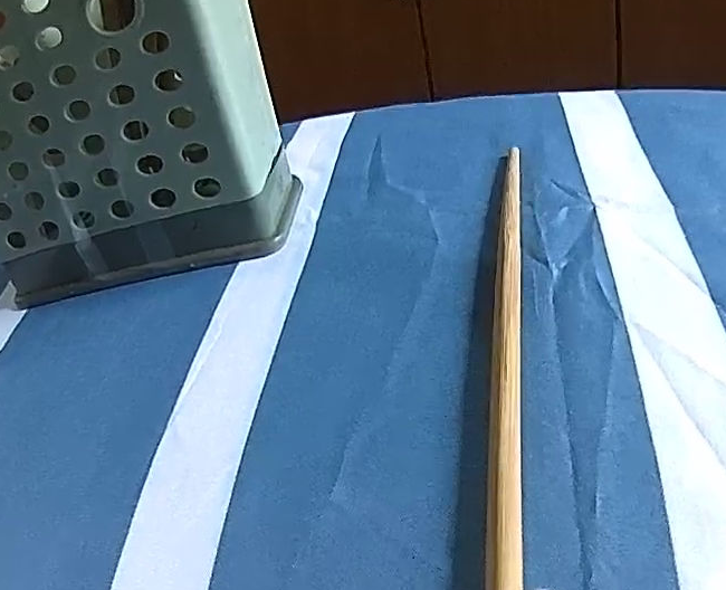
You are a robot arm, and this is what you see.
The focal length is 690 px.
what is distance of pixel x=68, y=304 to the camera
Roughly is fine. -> Approximately 27 cm.
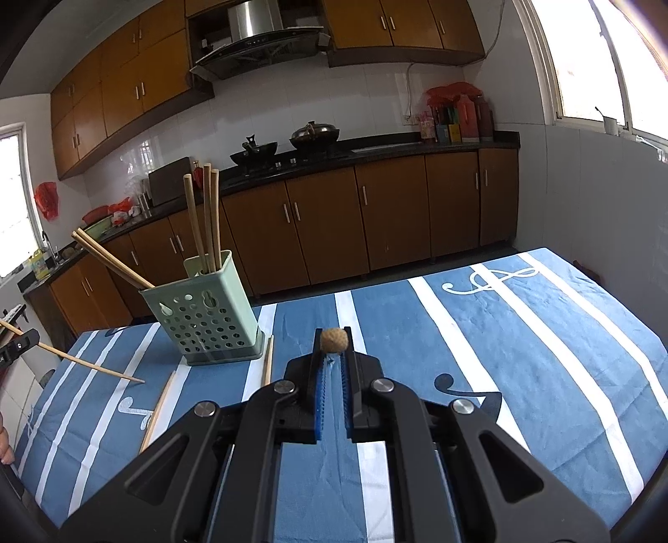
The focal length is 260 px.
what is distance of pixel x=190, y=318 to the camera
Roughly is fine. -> Approximately 29 cm.
